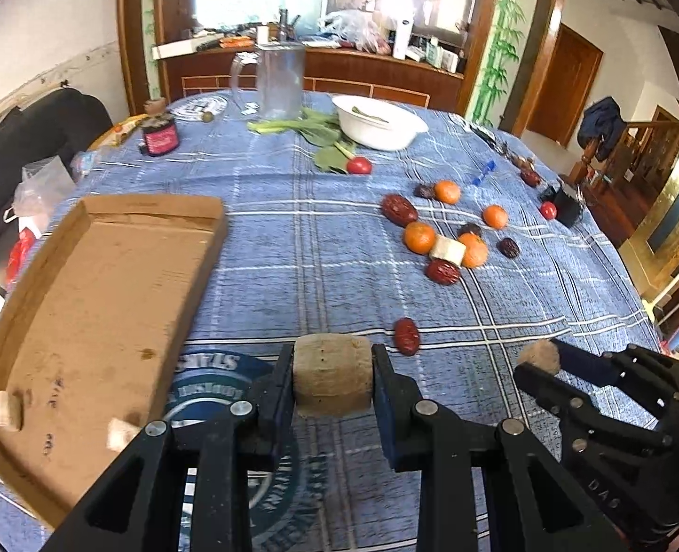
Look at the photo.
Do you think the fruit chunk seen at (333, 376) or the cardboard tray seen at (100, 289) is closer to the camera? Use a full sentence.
The fruit chunk seen at (333, 376) and the cardboard tray seen at (100, 289) differ in depth, and the closer of them is the fruit chunk.
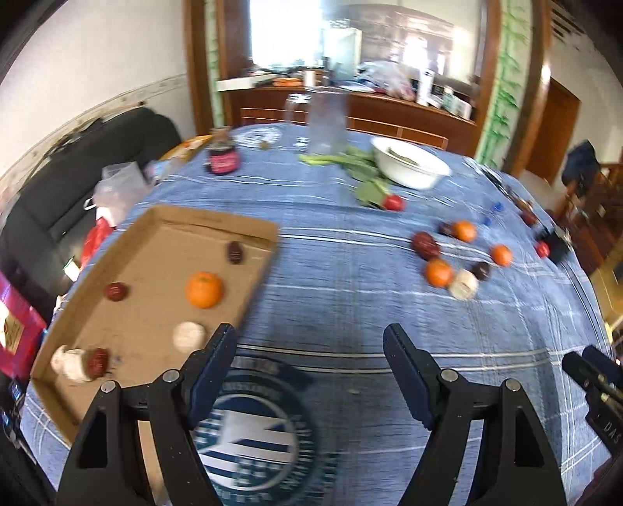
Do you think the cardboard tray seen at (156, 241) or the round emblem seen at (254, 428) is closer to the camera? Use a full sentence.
The cardboard tray seen at (156, 241) and the round emblem seen at (254, 428) differ in depth, and the closer of them is the round emblem.
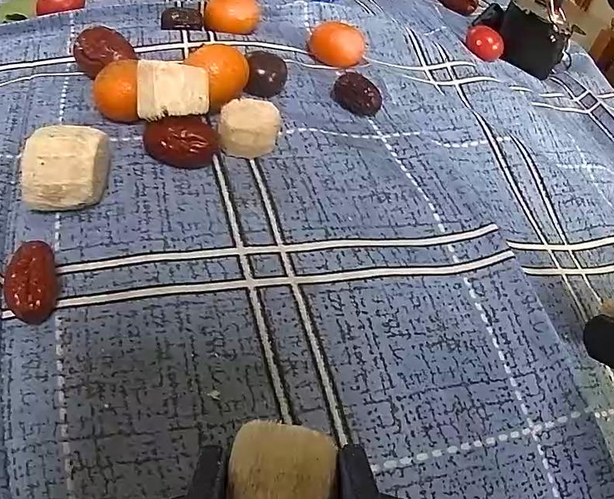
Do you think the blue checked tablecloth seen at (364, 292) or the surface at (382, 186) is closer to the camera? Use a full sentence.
The blue checked tablecloth seen at (364, 292) and the surface at (382, 186) differ in depth, and the closer of them is the blue checked tablecloth seen at (364, 292).
